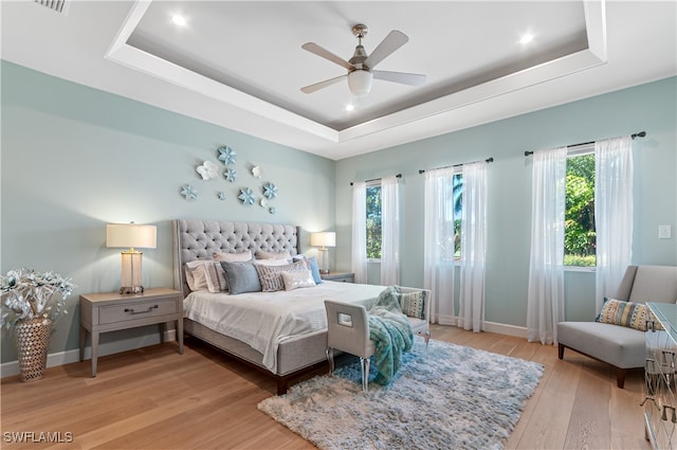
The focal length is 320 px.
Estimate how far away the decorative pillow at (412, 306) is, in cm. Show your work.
Edges: (419, 290), (419, 319)
Physical span ~ 29.8 cm
Span in the image = 319 - 290 = 29 px
Depth = focal length * physical span / span in the image = 320 * 29.8 / 29 = 328.8 cm
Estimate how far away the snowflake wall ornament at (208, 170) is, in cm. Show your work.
Edges: (195, 169), (218, 169)
Physical span ~ 31.2 cm
Span in the image = 218 - 195 = 23 px
Depth = focal length * physical span / span in the image = 320 * 31.2 / 23 = 434.1 cm
